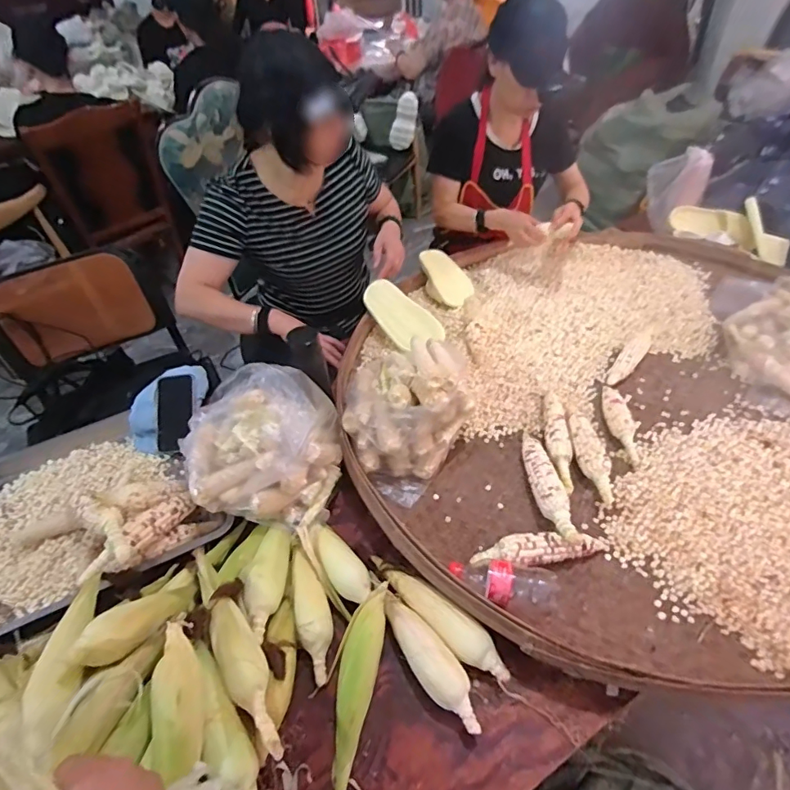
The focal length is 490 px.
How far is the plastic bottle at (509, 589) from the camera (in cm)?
73.9
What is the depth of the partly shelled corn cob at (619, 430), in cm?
95.4
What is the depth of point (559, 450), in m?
0.908
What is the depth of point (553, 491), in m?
0.839
